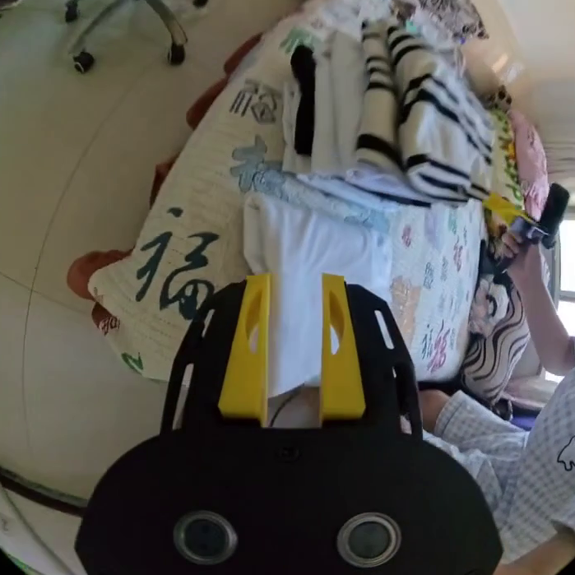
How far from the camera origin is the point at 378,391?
0.07 metres

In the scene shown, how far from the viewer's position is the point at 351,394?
0.216 feet

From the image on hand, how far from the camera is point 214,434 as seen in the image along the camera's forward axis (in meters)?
0.05

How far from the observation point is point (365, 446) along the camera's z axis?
0.05 meters

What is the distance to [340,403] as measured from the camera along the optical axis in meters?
0.06

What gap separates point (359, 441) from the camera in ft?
0.16
